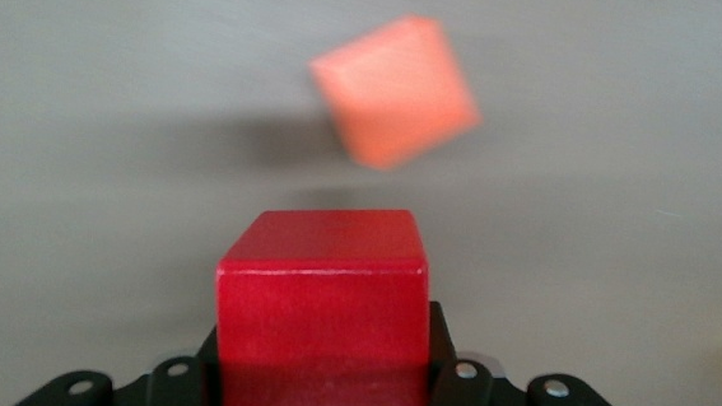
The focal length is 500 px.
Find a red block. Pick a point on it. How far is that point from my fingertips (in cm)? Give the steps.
Where the fingertips would meet: at (334, 325), depth: about 16.4 cm
Red block: at (324, 298), depth: about 11.4 cm
Ahead = object depth - fingertip depth = 11.4 - 16.4 = -5.0 cm
Right of the fingertips: about 0.1 cm
Down from the fingertips: about -2.5 cm
Distance = sqrt(ahead^2 + right^2 + down^2) = sqrt((-5.0)^2 + 0.1^2 + (-2.5)^2) = 5.6 cm
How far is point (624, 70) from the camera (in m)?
0.28
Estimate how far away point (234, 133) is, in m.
0.25
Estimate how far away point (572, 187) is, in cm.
28.4
